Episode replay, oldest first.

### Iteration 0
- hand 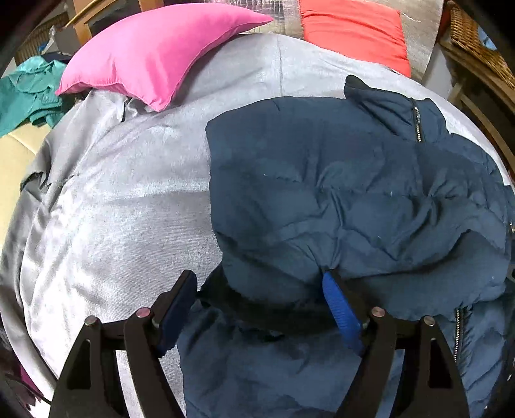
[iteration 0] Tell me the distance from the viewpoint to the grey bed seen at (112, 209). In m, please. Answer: 0.177 meters
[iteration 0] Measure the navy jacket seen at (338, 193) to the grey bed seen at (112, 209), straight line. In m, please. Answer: 0.222 meters

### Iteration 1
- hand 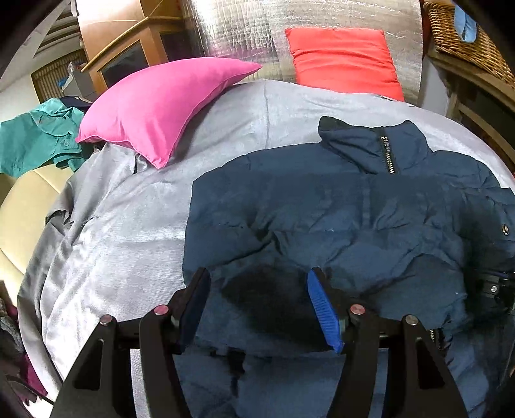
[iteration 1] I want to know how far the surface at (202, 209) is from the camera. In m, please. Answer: 0.186 meters
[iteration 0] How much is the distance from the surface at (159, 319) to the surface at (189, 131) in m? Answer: 0.226 meters
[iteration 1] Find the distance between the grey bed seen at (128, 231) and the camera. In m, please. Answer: 0.250 meters
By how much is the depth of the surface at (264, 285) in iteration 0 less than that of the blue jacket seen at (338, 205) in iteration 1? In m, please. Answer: 0.039 meters
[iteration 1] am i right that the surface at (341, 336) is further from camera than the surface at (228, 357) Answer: No
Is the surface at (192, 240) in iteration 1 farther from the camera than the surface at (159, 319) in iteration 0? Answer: Yes
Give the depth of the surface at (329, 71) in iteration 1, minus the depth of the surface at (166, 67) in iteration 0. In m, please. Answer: 0.282 meters
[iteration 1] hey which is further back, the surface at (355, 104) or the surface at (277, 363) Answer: The surface at (355, 104)
